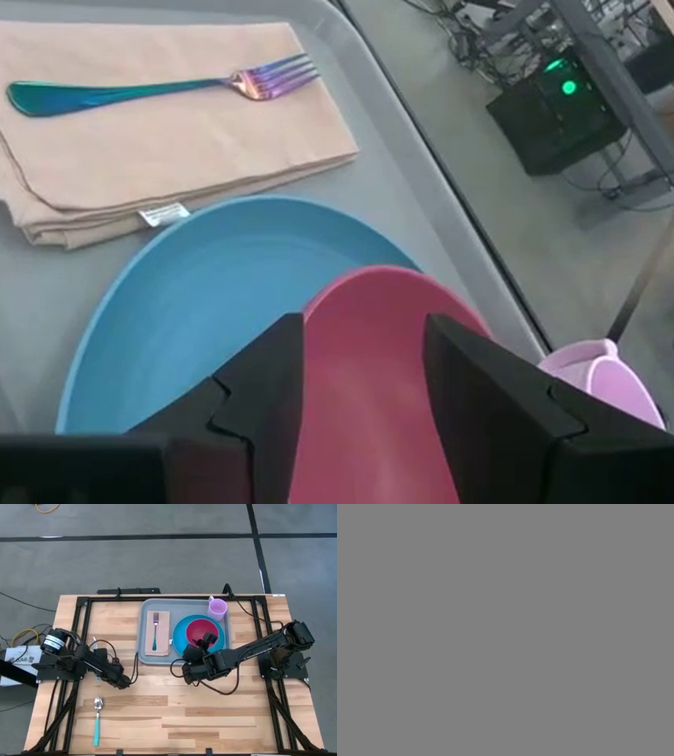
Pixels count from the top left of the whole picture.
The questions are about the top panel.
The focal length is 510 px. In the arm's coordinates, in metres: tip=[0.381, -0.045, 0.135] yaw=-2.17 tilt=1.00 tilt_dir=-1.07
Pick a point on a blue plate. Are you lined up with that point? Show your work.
Blue plate: pixel (207, 328)
Where the gripper would land if lowered straight down: (139, 421)
Gap right in the picture ≈ 0.025 m
Gap up in the picture ≈ 0.045 m
Picture right, in the arm's axes = (cos(yaw), sin(yaw)) = (cos(-2.17), sin(-2.17)) = (-0.564, -0.826)
Picture up, in the arm's axes = (-sin(yaw), cos(yaw)) = (0.826, -0.564)
Move = gap right · picture right + gap up · picture up = 0.025 · (-0.564, -0.826) + 0.045 · (0.826, -0.564) = (0.023, -0.046) m
New position = tip + move = (0.381, -0.045) + (0.023, -0.046) = (0.404, -0.091) m
Distance to move = √(0.023² + (-0.046)²) = 0.051 m
Lined up (within 0.02 m)? 0.051 ≥ 0.02, so no
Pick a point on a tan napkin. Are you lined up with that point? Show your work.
Tan napkin: pixel (150, 110)
Where the gripper would land if lowered straight down: (139, 421)
Gap right in the picture ≈ -0.020 m, ignoring height (the point only appears right of the landing spot because of the viewpoint)
Gap up in the picture ≈ 0.163 m
Picture right, in the arm's axes = (cos(yaw), sin(yaw)) = (cos(-2.17), sin(-2.17)) = (-0.564, -0.826)
Picture up, in the arm's axes = (-sin(yaw), cos(yaw)) = (0.826, -0.564)
Move = gap right · picture right + gap up · picture up = -0.020 · (-0.564, -0.826) + 0.163 · (0.826, -0.564) = (0.146, -0.075) m
New position = tip + move = (0.381, -0.045) + (0.146, -0.075) = (0.527, -0.120) m
Distance to move = √(0.146² + (-0.075)²) = 0.164 m
Lined up (within 0.02 m)? 0.164 ≥ 0.02, so no
